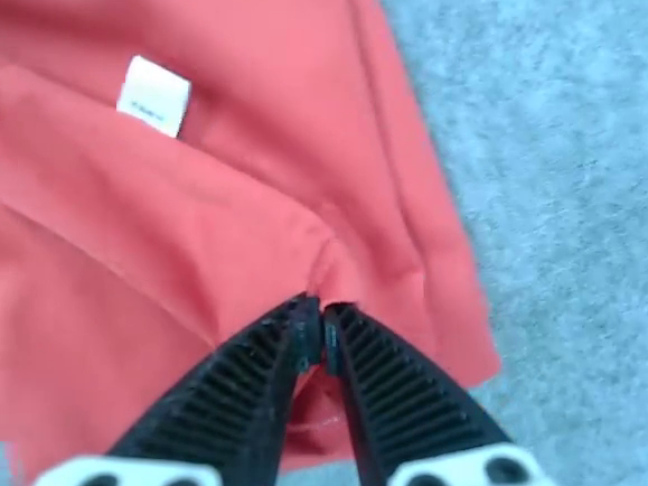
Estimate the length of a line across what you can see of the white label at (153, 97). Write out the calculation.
Physical size ~ 1.6 cm
Opposite edges: (142, 121), (168, 69)
Apparent size = sqrt((168 - 142)**2 + (121 - 69)**2) = 58 px
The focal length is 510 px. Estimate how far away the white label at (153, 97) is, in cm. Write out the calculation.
Distance from the camera = focal length * physical size / apparent size = 510 * 1.6 / 58 = 14.1 cm
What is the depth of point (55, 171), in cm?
13.3
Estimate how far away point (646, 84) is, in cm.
15.4
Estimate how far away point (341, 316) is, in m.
0.123
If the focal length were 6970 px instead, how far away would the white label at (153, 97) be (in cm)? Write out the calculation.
Distance from the camera = focal length * physical size / apparent size = 6970 * 1.6 / 58 = 192.3 cm
